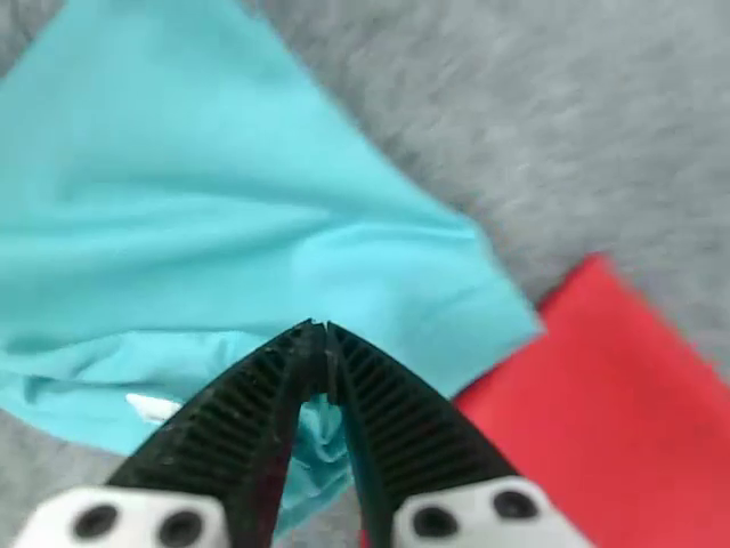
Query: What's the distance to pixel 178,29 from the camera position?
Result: About 15.8 cm.
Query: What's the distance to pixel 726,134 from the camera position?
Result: About 18.9 cm.
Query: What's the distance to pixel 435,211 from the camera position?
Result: About 17.2 cm.
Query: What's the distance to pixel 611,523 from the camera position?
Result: About 21.0 cm.
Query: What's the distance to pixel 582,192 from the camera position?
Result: About 18.9 cm.
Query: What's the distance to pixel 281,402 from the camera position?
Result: About 10.1 cm.
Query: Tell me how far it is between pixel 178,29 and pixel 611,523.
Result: About 24.2 cm.
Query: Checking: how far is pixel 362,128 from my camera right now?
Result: About 17.5 cm.
